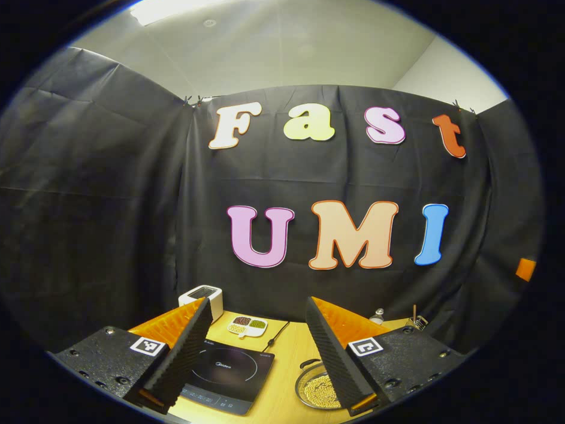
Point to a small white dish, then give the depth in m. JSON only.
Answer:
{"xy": [247, 325], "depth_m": 0.653}

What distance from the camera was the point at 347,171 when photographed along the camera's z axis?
2.282ft

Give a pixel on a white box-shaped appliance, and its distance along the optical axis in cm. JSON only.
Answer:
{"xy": [199, 292], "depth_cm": 67.2}

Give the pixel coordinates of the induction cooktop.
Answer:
(228, 375)

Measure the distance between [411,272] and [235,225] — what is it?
791 mm

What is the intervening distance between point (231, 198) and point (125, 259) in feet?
1.767

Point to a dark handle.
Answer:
[308, 362]

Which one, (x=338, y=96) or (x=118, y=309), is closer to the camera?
(x=118, y=309)

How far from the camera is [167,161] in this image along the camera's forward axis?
0.794m

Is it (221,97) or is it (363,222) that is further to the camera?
(221,97)

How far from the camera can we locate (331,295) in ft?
2.253

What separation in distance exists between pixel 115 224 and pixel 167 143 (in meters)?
0.543

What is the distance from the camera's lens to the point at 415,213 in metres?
0.630

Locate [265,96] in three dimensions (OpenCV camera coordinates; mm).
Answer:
(-70, -662, 804)

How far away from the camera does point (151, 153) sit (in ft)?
2.269

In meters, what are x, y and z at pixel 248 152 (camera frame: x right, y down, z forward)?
(-0.145, -0.297, 0.794)

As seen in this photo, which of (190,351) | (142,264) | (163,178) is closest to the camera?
(190,351)

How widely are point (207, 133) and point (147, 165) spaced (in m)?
0.360

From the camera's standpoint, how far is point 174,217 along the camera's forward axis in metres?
0.829

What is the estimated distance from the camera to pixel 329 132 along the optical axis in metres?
0.723

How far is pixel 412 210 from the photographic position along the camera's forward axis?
633 mm
